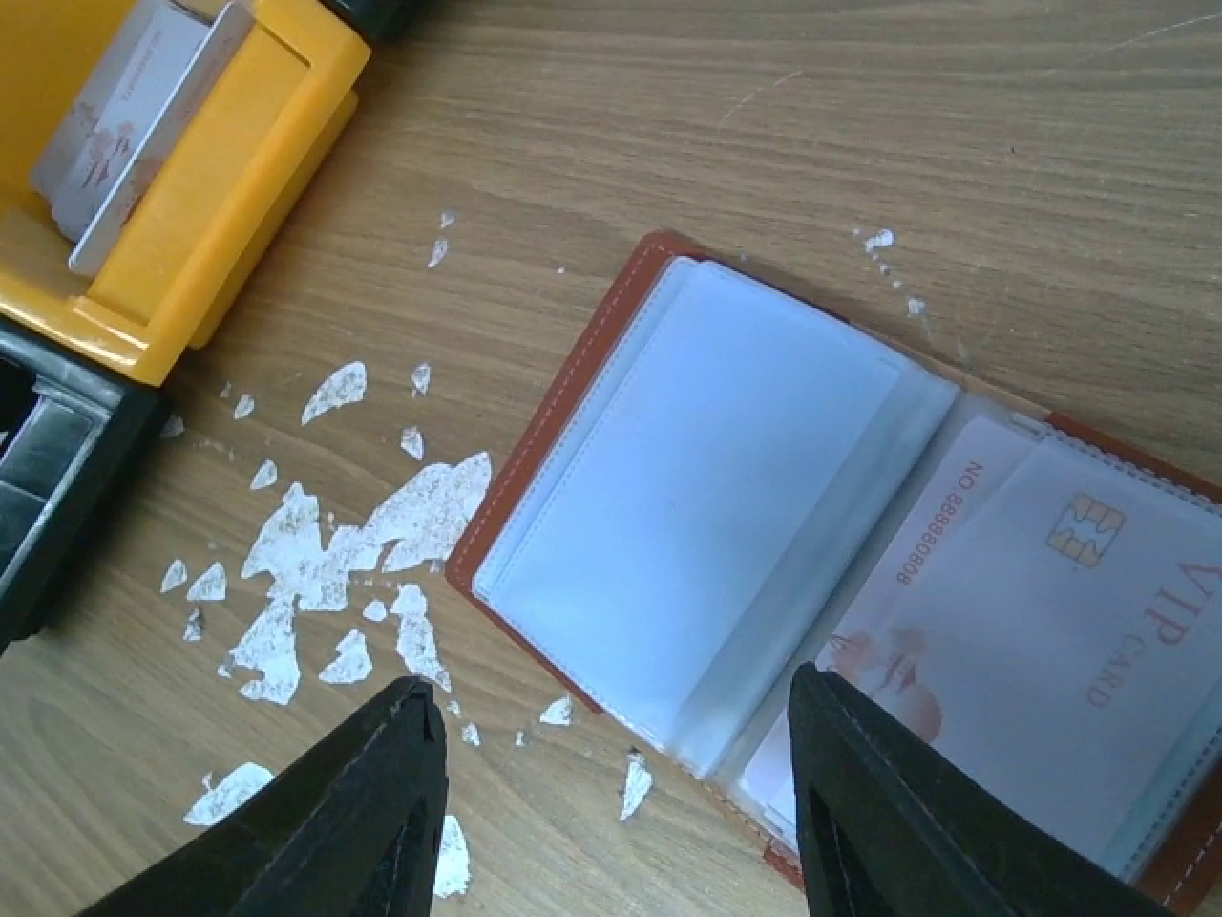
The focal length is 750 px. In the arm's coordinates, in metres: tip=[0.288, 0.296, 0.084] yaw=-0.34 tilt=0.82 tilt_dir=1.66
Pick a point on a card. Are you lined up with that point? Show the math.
Card: pixel (100, 230)
Spot straight below the gripper: (743, 699)
Offset right in the picture ≈ -0.166 m
Offset up in the picture ≈ 0.126 m
Picture right, in the arm's axes = (cos(yaw), sin(yaw)) = (cos(-0.34), sin(-0.34)) = (0.943, -0.333)
Picture up, in the arm's axes = (-sin(yaw), cos(yaw)) = (0.333, 0.943)
Move = offset right · picture right + offset up · picture up = -0.166 · (0.943, -0.333) + 0.126 · (0.333, 0.943) = (-0.115, 0.174) m
New position = tip + move = (0.288, 0.296) + (-0.115, 0.174) = (0.173, 0.470) m
Distance to move = √((-0.115)² + 0.174²) = 0.209 m
Lined up (within 0.02 m)? 0.209 ≥ 0.02, so no
